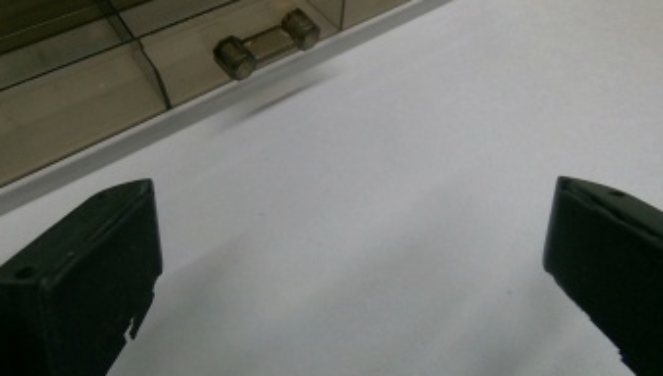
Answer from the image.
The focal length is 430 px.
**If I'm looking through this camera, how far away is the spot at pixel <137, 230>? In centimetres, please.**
7.4 cm

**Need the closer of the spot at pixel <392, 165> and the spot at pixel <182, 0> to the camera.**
The spot at pixel <392, 165>

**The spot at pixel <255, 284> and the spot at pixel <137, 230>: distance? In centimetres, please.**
4.7 cm

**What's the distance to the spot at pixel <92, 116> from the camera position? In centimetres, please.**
12.2 cm

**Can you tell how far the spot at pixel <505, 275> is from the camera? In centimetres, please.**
12.3 cm

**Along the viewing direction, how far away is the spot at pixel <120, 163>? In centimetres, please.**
13.0 cm

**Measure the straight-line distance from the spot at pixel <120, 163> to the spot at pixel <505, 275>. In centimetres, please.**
12.0 cm

